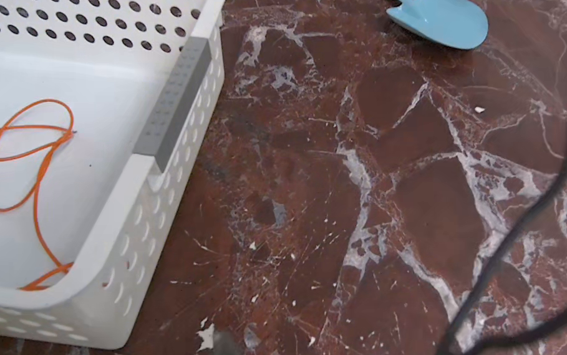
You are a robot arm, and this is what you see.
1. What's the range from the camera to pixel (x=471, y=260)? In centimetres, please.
approx. 24.9cm
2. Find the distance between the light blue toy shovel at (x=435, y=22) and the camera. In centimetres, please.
approx. 35.9cm
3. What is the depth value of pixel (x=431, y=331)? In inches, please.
approx. 9.0in
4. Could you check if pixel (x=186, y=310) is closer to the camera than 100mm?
no
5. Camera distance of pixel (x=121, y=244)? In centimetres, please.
approx. 20.6cm
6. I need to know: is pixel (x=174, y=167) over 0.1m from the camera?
yes
